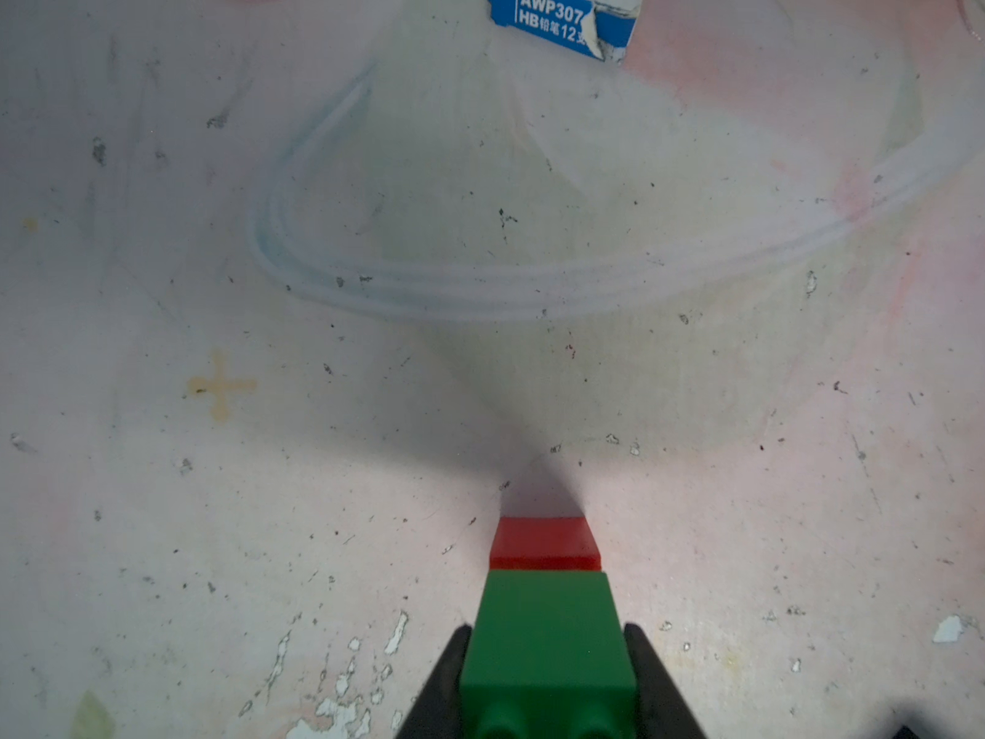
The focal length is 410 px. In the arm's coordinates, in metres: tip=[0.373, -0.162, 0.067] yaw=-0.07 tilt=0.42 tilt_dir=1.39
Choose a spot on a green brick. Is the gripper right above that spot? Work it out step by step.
Green brick: pixel (545, 626)
Spot straight below the gripper: (547, 630)
Error right in the image: about -0.002 m
Error up in the image: about 0.008 m
Image right, in the arm's axes = (cos(yaw), sin(yaw)) = (cos(-0.07), sin(-0.07)) = (0.998, -0.070)
Image up, in the arm's axes = (-sin(yaw), cos(yaw)) = (0.070, 0.998)
Move = error right * image right + error up * image up = -0.002 * (0.998, -0.070) + 0.008 * (0.070, 0.998) = (-0.001, 0.008) m
Goal = tip + move = (0.373, -0.162) + (-0.001, 0.008) = (0.372, -0.154) m
Distance to move = sqrt((-0.001)^2 + 0.008^2) = 0.008 m
Lined up (within 0.02 m)? 0.008 < 0.02, so yes
